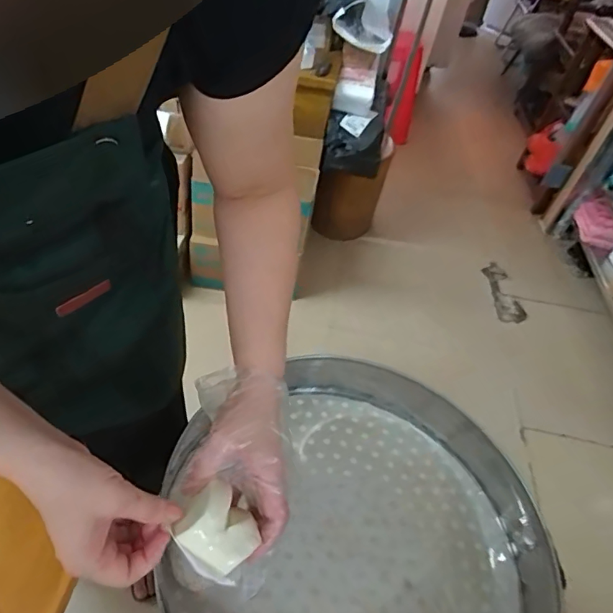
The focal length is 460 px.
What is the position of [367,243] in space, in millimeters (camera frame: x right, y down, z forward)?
(249, -276, 2129)

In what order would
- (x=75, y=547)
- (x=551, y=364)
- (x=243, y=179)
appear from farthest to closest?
1. (x=551, y=364)
2. (x=243, y=179)
3. (x=75, y=547)

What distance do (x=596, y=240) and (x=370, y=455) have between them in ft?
5.809

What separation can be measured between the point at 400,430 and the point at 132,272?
530 millimetres

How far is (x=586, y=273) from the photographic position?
6.752 feet

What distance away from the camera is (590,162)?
7.299 feet

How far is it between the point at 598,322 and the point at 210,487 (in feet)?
6.048

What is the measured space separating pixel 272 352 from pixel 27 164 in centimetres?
24.9

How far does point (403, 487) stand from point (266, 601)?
271 mm

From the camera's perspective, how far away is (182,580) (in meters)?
0.558

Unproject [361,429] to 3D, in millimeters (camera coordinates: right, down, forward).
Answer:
(85, 214, 807)

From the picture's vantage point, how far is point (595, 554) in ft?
4.377

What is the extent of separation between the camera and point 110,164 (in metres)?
0.265

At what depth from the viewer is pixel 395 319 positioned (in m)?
1.902

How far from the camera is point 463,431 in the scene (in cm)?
75.9

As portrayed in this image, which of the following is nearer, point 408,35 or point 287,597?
point 287,597

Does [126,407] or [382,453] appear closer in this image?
[126,407]

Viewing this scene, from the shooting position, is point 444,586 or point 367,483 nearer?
point 444,586

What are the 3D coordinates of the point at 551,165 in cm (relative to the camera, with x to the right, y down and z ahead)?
(115.0, -67.4, 242.2)

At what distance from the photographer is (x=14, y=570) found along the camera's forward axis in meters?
0.341

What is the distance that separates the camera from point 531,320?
2.057 meters

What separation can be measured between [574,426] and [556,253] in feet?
2.963

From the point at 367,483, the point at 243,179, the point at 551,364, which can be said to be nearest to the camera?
the point at 243,179
